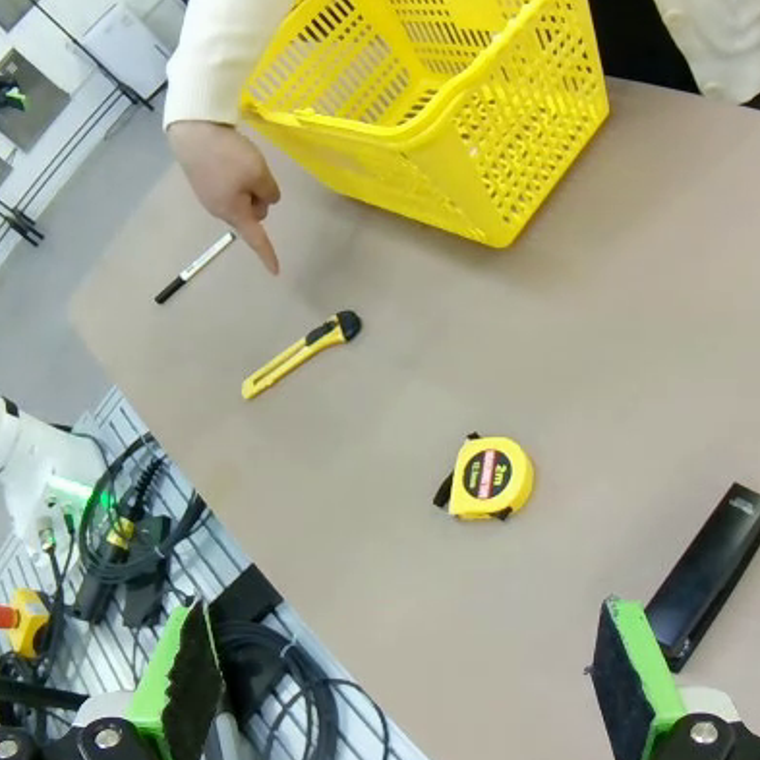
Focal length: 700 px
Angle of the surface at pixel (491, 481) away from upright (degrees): 88 degrees
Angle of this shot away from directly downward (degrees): 43 degrees
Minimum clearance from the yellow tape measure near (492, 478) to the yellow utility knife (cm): 19 cm
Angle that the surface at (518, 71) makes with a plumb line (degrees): 11 degrees
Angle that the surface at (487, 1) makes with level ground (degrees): 82 degrees
